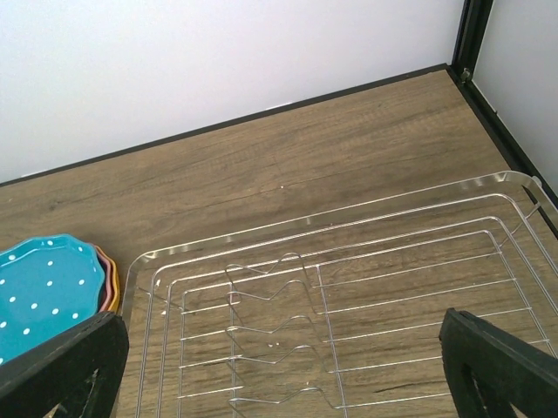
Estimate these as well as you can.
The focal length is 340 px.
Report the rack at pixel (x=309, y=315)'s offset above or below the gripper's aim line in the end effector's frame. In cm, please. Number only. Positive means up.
-20.8
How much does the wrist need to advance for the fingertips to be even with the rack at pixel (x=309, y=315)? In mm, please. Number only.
234
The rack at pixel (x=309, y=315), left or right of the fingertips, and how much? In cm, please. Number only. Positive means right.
3.2
